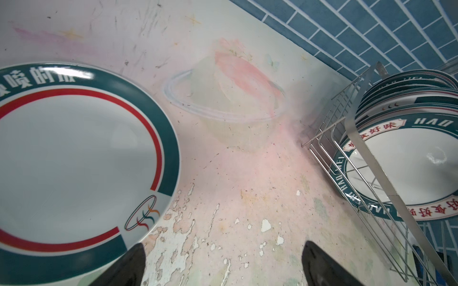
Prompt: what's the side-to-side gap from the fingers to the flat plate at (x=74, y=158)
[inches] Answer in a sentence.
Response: I'd say 6.2in left.

